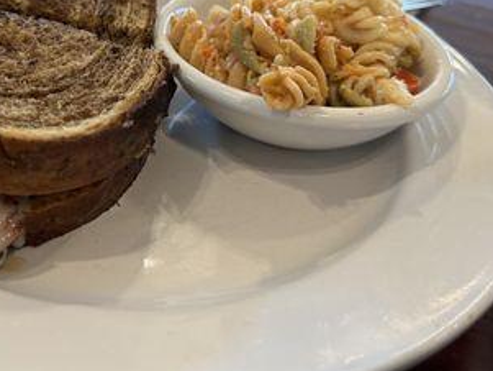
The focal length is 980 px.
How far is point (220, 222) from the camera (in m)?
0.326
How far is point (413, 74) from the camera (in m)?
0.373
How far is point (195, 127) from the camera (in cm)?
37.2
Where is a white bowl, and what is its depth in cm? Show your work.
Pixel: (310, 115)
Edges: (156, 43), (421, 115)
Size in pixels = √((421 − 156)² + (115 − 43)²) = 275 px
Real size ≈ 9.6 cm
Depth = focal length × real size ÷ size in pixels = 980 × 9.6 ÷ 275 = 34.2 cm
